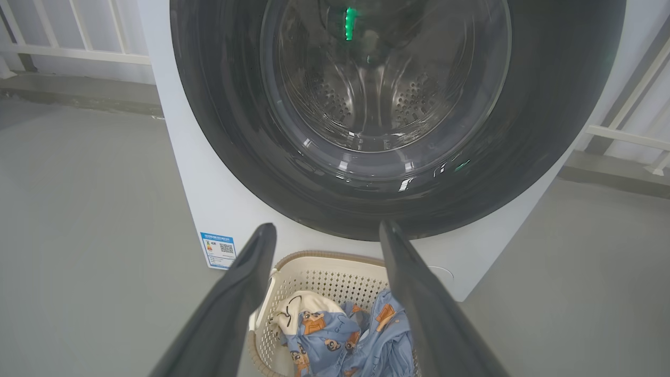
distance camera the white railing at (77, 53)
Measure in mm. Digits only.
994

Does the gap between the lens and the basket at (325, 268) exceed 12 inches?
Yes

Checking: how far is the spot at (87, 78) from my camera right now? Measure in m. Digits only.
1.125

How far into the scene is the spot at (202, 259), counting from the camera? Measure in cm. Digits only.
61.2

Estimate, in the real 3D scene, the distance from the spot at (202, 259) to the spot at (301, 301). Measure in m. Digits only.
0.302

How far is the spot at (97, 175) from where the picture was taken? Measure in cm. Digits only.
80.2

